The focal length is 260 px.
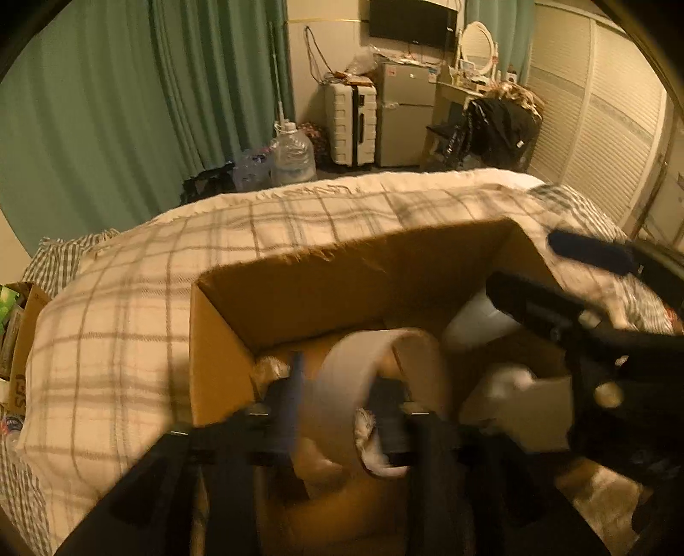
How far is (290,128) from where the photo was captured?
127.4 centimetres

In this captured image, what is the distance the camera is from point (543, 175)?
5.613ft

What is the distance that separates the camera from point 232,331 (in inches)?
6.41

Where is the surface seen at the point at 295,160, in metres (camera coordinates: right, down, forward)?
(-0.203, -0.739, 1.325)

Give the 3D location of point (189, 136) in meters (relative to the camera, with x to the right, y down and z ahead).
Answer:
(-1.078, -1.183, 1.520)

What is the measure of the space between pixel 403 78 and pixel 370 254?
177.3cm

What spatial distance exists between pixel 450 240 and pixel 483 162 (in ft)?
4.231

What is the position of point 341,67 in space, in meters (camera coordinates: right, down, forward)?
(0.068, -1.628, 1.379)

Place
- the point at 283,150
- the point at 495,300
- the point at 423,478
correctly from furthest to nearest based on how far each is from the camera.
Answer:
the point at 283,150, the point at 495,300, the point at 423,478

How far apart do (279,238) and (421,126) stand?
180.0 cm

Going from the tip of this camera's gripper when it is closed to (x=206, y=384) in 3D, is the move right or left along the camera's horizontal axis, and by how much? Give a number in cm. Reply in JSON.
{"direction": "left", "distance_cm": 5.7}

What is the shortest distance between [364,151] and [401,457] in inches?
72.20

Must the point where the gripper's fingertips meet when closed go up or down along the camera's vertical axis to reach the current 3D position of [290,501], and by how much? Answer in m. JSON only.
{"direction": "down", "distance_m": 0.119}

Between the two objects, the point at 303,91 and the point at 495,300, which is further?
the point at 303,91

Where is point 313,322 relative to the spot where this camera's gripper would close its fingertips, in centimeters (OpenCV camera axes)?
(-1.3, -1.3, 6.2)

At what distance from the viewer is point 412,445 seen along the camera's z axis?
68 mm

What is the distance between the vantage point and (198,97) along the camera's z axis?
52.34 inches

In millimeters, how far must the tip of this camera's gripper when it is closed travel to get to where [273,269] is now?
57

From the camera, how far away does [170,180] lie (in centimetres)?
142.4

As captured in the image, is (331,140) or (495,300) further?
(331,140)

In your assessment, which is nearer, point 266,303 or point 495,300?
point 495,300

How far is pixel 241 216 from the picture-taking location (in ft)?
0.972

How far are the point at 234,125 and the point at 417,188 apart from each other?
1797 mm

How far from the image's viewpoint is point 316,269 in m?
0.146

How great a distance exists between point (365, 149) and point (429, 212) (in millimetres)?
1546

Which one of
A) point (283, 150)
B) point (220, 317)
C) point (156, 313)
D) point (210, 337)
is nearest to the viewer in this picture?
point (210, 337)

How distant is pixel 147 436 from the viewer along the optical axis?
12.9 centimetres
